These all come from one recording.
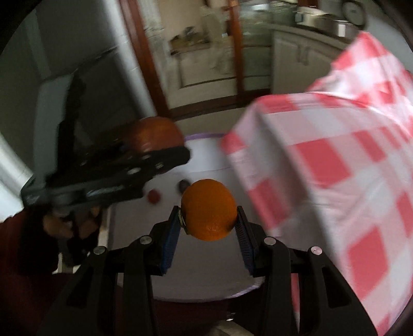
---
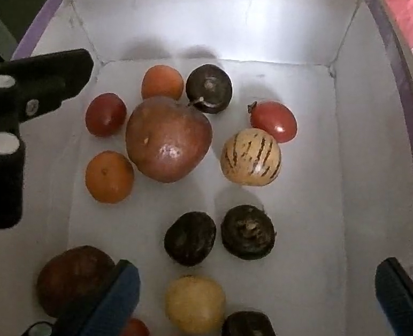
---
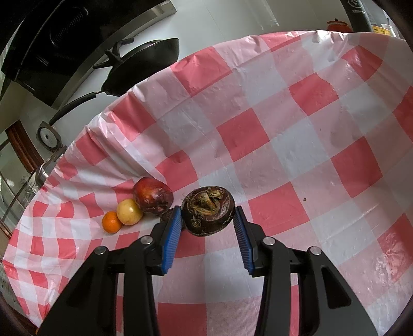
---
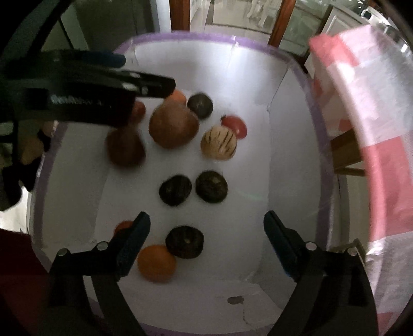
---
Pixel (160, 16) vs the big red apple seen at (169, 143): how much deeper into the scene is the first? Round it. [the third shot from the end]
4cm
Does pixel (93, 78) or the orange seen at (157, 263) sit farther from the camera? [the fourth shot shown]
The orange seen at (157, 263)
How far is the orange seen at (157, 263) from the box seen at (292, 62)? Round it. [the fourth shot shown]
32cm
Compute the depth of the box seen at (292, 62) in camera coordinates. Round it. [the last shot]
17cm
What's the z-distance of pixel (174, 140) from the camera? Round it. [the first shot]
15cm
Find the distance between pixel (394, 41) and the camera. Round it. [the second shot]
18cm
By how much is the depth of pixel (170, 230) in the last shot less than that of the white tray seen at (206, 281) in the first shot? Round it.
7cm
